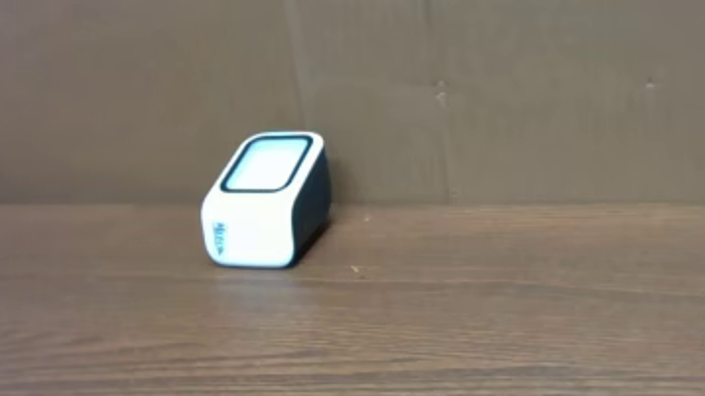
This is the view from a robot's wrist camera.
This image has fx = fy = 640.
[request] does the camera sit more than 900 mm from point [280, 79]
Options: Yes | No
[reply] No
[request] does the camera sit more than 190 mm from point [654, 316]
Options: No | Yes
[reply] Yes
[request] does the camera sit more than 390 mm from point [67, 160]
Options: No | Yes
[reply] Yes
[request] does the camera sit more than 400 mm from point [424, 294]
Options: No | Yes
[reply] Yes
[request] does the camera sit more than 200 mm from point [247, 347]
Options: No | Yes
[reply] Yes
